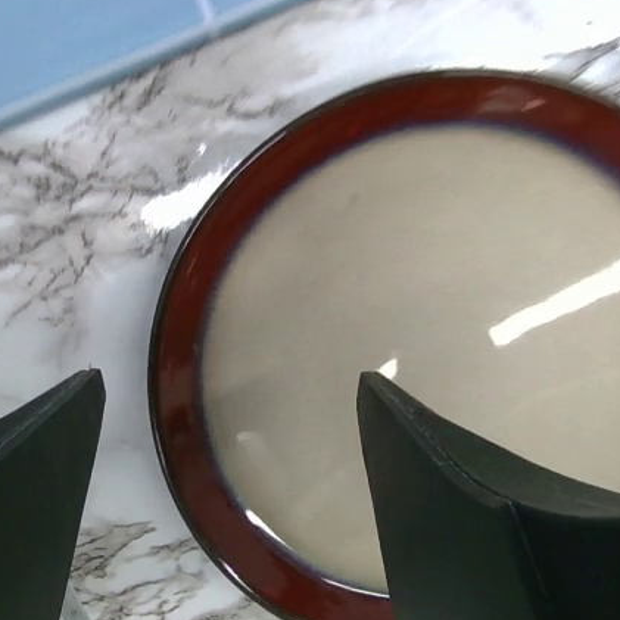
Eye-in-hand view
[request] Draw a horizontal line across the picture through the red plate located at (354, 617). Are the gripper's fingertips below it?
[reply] No
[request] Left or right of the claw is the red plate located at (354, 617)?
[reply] Right
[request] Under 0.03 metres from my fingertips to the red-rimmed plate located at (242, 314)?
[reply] No
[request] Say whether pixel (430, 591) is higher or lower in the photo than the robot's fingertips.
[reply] Lower
